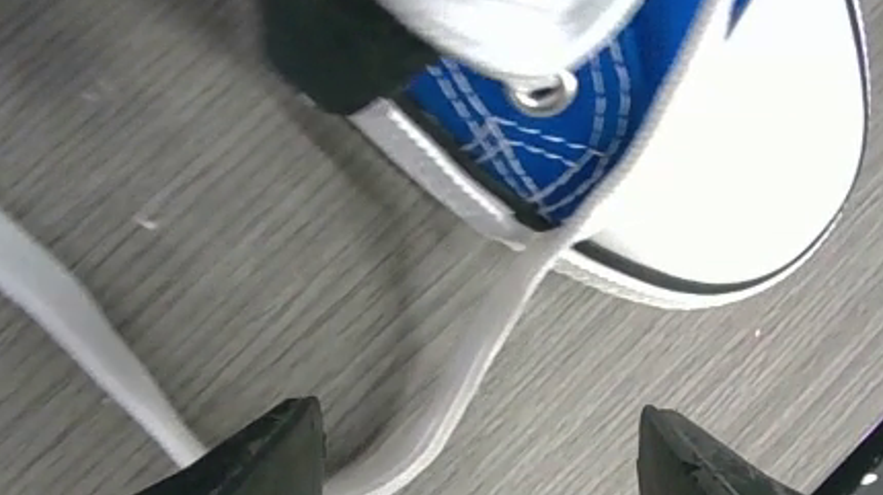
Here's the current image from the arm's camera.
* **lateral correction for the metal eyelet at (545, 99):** right
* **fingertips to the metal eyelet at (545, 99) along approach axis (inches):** 0.9
